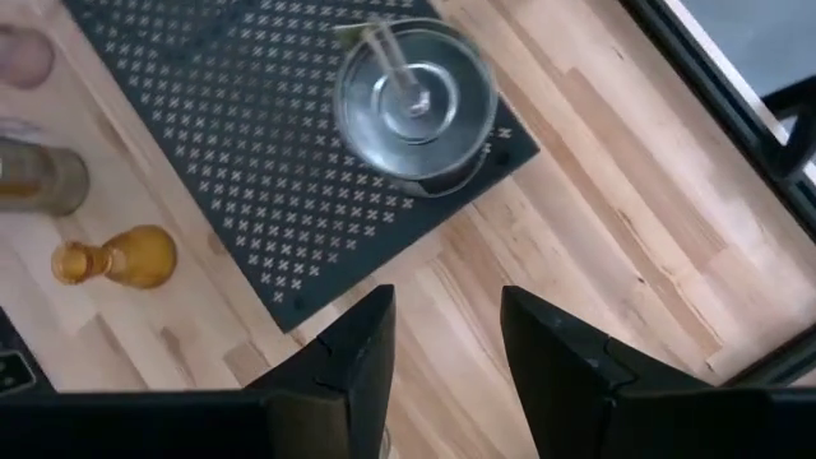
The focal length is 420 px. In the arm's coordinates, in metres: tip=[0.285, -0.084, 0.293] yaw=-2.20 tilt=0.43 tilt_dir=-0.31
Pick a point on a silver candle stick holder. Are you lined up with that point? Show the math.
Silver candle stick holder: pixel (415, 114)
Going straight down, the gripper lands at: (470, 261)
Error right in the image ≈ -0.023 m
Error up in the image ≈ 0.076 m
Image right, in the arm's axes = (cos(yaw), sin(yaw)) = (cos(-2.20), sin(-2.20)) = (-0.589, -0.808)
Image up, in the arm's axes = (-sin(yaw), cos(yaw)) = (0.808, -0.589)
Move = error right × image right + error up × image up = -0.023 × (-0.589, -0.808) + 0.076 × (0.808, -0.589) = (0.075, -0.026) m
Goal = tip + move = (0.285, -0.084) + (0.075, -0.026) = (0.360, -0.110) m
Distance to move = √(0.075² + (-0.026)²) = 0.079 m
Lined up (within 0.02 m)? 0.079 ≥ 0.02, so no
